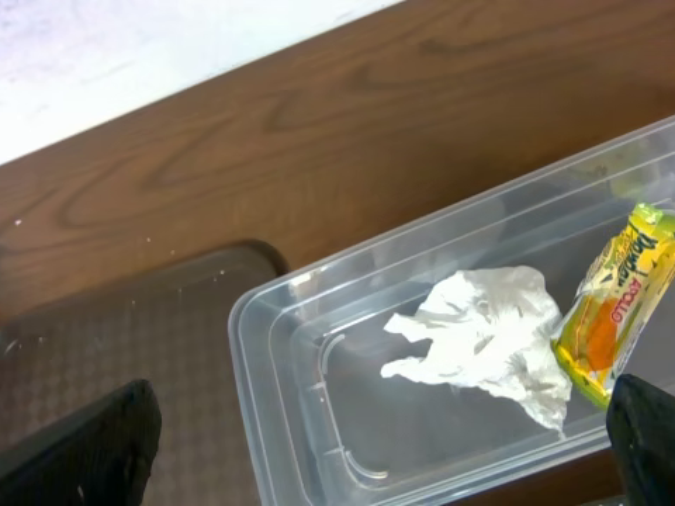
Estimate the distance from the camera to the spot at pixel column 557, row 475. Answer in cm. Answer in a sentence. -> The scene depth at the spot at pixel column 557, row 475 is 26.6 cm.
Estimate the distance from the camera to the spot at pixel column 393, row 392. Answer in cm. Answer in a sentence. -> The scene depth at the spot at pixel column 393, row 392 is 31.4 cm.
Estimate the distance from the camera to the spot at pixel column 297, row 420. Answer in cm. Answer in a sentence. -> The scene depth at the spot at pixel column 297, row 420 is 31.5 cm.
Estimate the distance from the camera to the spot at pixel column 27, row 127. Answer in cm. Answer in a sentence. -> The scene depth at the spot at pixel column 27, row 127 is 51.2 cm.
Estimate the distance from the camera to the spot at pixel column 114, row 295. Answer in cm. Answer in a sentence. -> The scene depth at the spot at pixel column 114, row 295 is 42.2 cm.
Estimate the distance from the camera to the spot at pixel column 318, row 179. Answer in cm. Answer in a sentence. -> The scene depth at the spot at pixel column 318, row 179 is 40.5 cm.
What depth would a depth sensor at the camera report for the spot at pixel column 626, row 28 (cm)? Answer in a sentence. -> The estimated depth of the spot at pixel column 626, row 28 from the camera is 36.3 cm.
